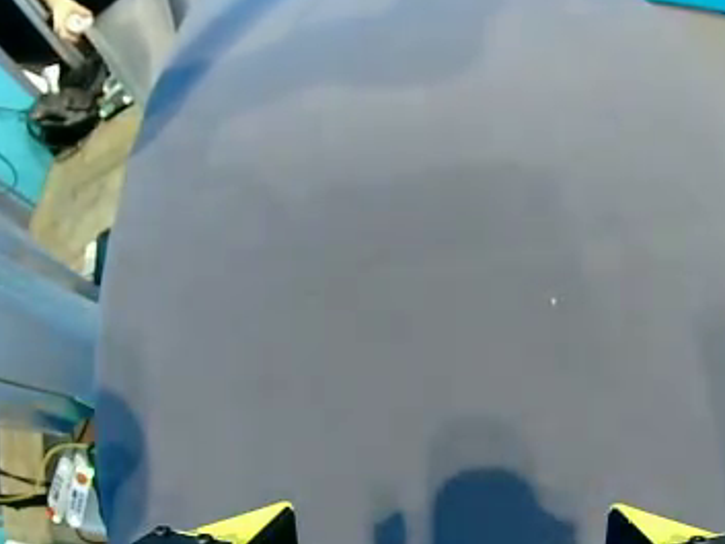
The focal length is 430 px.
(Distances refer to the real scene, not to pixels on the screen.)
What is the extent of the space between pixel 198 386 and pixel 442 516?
205 millimetres

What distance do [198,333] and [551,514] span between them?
0.29 meters

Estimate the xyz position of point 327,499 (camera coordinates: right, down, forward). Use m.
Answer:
(-0.028, 0.146, 0.254)

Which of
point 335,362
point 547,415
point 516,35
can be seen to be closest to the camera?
point 547,415

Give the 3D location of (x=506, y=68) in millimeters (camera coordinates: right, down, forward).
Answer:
(124, -199, 365)

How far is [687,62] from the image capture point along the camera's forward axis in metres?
0.33

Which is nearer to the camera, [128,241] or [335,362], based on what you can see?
[335,362]

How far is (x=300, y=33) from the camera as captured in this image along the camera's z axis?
469 mm

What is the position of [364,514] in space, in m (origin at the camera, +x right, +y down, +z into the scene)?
(-0.004, 0.152, 0.244)

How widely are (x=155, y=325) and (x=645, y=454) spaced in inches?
15.45

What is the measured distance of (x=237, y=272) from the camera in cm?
34.3

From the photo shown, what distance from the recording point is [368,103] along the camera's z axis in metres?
0.38

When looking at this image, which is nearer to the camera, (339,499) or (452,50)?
(339,499)

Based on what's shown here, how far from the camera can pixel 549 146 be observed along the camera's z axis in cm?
31.7

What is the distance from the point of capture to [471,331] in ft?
0.90

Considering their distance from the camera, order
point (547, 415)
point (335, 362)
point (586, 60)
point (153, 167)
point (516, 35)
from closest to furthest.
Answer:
point (547, 415) < point (335, 362) < point (586, 60) < point (516, 35) < point (153, 167)

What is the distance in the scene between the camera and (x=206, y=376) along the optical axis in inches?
12.36

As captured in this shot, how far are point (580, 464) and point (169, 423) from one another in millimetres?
305

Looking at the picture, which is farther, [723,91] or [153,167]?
[153,167]

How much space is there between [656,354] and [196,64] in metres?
0.61

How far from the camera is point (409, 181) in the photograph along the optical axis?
334 mm

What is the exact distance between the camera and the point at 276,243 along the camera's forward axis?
343 millimetres

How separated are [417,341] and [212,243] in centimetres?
20.2
